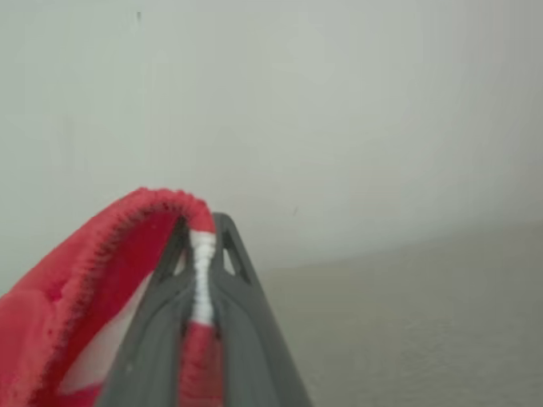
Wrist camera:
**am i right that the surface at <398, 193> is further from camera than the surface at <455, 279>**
yes

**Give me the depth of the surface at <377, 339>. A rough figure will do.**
The range from the camera to the surface at <377, 339> is 342 mm.

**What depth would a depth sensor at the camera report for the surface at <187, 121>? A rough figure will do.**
Measured from the camera, the surface at <187, 121> is 464 mm away.

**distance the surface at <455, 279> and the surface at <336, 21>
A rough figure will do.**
The Euclidean distance from the surface at <455, 279> to the surface at <336, 21> measures 323 mm.

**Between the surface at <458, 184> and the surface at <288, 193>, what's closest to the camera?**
In the comparison between the surface at <458, 184> and the surface at <288, 193>, the closer to the camera is the surface at <288, 193>.

